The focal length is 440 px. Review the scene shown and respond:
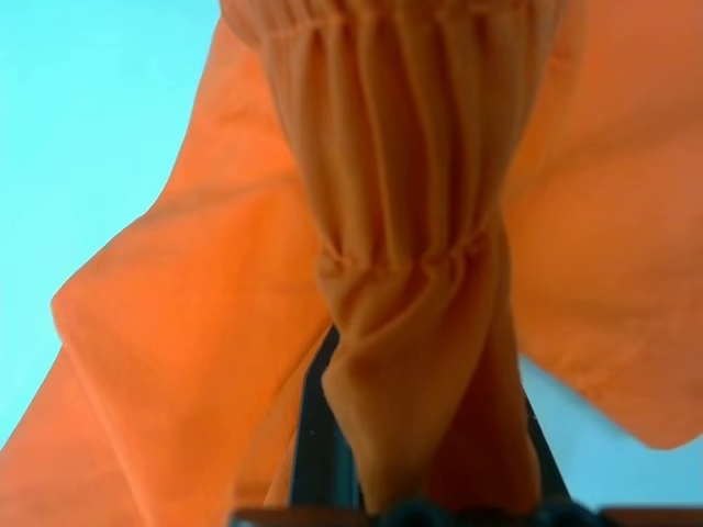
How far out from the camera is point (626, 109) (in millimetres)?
124

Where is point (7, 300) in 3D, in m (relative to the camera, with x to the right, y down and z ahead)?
(-0.150, 0.015, 0.187)

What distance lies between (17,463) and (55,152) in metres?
0.131

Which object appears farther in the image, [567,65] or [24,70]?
[24,70]

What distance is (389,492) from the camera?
2.62 inches

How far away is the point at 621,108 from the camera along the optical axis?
0.405ft

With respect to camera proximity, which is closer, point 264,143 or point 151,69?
point 264,143

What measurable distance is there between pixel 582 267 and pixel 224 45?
12.7 centimetres

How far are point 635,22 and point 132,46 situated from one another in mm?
195

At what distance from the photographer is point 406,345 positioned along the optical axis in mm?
71

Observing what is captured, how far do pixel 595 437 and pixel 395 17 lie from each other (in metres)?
0.123

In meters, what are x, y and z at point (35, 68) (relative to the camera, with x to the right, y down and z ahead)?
(-0.150, -0.094, 0.203)

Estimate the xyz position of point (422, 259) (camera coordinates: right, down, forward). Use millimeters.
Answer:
(12, -1, 74)

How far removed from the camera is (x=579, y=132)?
123mm

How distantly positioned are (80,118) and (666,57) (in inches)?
8.86

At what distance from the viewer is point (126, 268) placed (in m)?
0.129

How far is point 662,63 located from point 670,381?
0.298ft

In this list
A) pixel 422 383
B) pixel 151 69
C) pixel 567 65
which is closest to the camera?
pixel 422 383

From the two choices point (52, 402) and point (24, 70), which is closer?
point (52, 402)

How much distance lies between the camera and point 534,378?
0.404 feet

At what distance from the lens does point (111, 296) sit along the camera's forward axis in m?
0.129

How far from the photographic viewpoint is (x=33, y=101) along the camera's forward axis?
0.201m

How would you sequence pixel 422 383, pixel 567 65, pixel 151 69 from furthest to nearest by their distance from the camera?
pixel 151 69 > pixel 567 65 > pixel 422 383
